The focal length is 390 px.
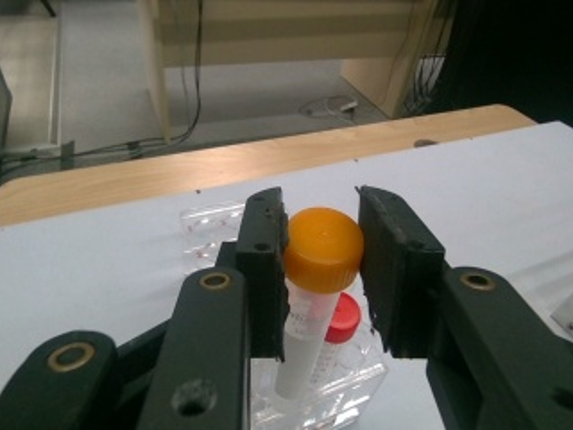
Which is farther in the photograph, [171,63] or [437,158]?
[171,63]

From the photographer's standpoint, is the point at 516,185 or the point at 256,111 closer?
the point at 516,185

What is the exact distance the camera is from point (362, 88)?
2147 mm

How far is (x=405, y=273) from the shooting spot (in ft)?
0.257

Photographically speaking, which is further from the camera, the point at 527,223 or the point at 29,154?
the point at 29,154

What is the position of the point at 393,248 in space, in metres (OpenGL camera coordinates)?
(0.022, -0.007, -0.082)

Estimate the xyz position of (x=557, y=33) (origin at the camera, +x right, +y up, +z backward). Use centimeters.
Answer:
(80.0, 53.6, -114.8)

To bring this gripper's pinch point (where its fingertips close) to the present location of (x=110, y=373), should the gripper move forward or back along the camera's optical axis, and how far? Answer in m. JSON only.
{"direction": "back", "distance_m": 0.056}

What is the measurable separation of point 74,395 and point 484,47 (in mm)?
1653

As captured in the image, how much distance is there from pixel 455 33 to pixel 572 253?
129.1 centimetres

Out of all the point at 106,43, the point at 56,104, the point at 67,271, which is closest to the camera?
the point at 67,271

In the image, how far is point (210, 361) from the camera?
0.177ft

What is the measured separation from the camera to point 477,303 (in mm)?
66

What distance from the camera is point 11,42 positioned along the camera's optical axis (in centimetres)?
227.8

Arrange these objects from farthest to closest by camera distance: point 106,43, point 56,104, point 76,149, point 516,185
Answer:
point 106,43 > point 56,104 > point 76,149 > point 516,185

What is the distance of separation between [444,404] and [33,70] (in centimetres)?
253.3

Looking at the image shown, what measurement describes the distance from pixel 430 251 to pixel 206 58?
1535 mm

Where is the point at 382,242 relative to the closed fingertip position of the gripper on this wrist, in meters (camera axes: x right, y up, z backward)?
(0.013, 0.000, 0.024)

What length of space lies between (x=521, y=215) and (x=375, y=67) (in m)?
1.714

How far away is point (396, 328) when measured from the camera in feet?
0.274

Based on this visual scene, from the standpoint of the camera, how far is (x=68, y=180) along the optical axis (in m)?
0.429

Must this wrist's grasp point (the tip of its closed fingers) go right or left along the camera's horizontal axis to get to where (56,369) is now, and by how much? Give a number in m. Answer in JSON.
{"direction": "left", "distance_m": 0.041}

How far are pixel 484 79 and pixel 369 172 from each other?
1.259 meters

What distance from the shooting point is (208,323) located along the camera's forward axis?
0.061m

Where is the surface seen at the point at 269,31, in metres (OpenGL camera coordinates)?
(-0.065, 0.704, -1.480)

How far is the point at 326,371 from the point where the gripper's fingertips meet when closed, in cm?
11.4

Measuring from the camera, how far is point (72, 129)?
165.4cm
